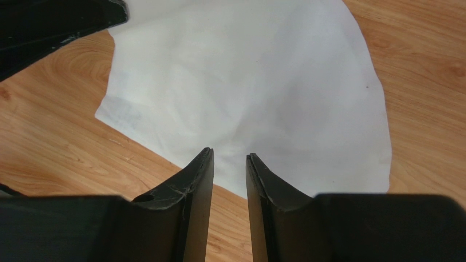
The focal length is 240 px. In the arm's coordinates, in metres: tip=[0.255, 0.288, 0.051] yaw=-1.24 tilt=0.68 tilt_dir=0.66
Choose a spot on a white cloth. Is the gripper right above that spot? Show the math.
White cloth: pixel (243, 76)
Spot straight below the gripper: (241, 141)
Error right in the image ≈ 0.002 m
Error up in the image ≈ 0.048 m
Image right, in the arm's axes = (cos(yaw), sin(yaw)) = (cos(-1.24), sin(-1.24)) = (0.325, -0.946)
Image up, in the arm's axes = (-sin(yaw), cos(yaw)) = (0.946, 0.325)
Move = error right × image right + error up × image up = 0.002 × (0.325, -0.946) + 0.048 × (0.946, 0.325) = (0.046, 0.014) m
Target = tip + move = (0.255, 0.288) + (0.046, 0.014) = (0.301, 0.302) m
Length of the move = √(0.046² + 0.014²) = 0.048 m
Lined up (within 0.02 m)? 0.048 ≥ 0.02, so no
